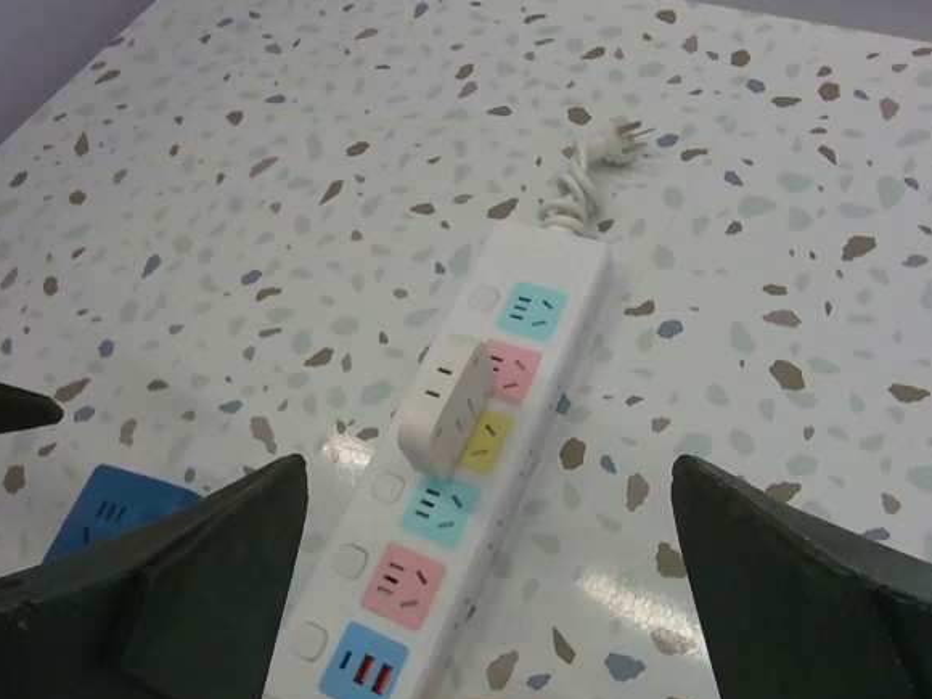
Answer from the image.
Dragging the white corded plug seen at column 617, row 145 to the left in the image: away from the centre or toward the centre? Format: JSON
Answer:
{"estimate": "toward the centre"}
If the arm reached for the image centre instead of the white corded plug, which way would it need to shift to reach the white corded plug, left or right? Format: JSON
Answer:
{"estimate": "right"}
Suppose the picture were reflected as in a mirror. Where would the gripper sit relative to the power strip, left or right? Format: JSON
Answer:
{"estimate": "left"}
